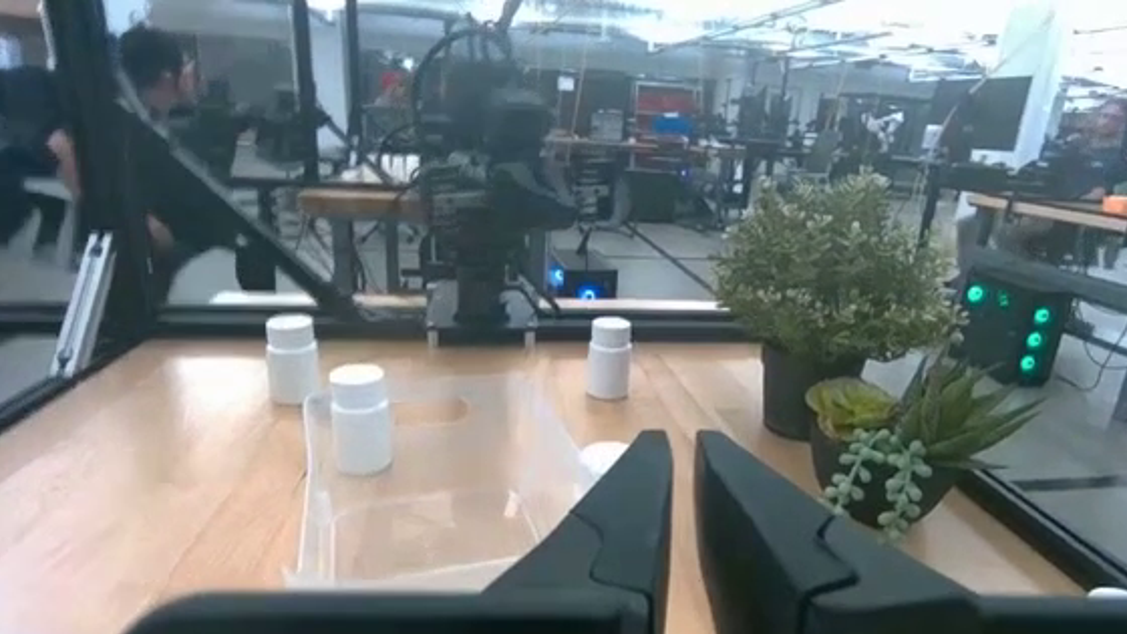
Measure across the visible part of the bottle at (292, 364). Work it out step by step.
Physical size: about 7.6 cm
Opposite edges: (288, 314), (296, 402)
Size in pixels = sqrt((296 - 288)^2 + (402 - 314)^2) = 88 px
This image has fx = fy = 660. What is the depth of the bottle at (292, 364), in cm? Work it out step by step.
Depth = focal length * physical size / size in pixels = 660 * 7.6 / 88 = 57.0 cm
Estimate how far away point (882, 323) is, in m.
0.469
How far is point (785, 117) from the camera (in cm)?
354.8
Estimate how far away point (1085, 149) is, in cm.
324.8
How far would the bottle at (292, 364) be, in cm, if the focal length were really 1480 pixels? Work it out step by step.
Depth = focal length * physical size / size in pixels = 1480 * 7.6 / 88 = 127.8 cm
